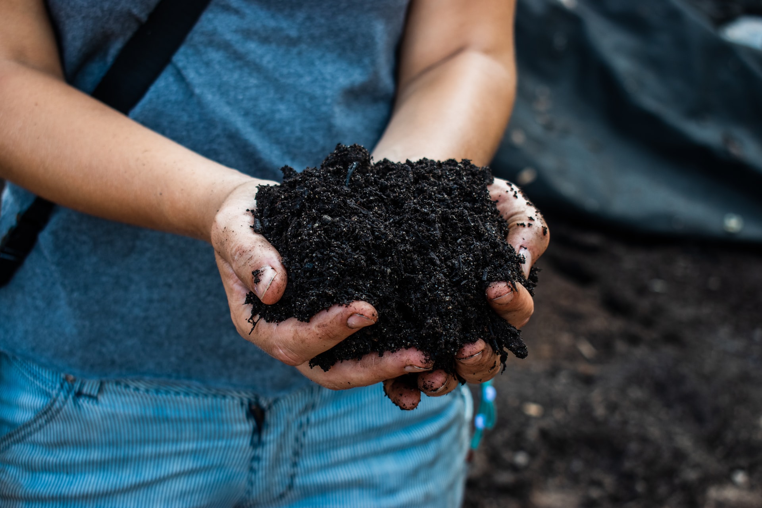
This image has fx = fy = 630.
1. I'd like to know how much farther the spot at x=120, y=398 is than the soil clump near x=392, y=252 from where the camera is.
Approx. 0.081 meters.
2. How far away from the viewer does the spot at x=124, y=235 sit?
Approx. 0.460 meters.
3. Tell me how far into the scene the spot at x=245, y=107 sits, measured from the camera.
Approx. 0.469 meters.
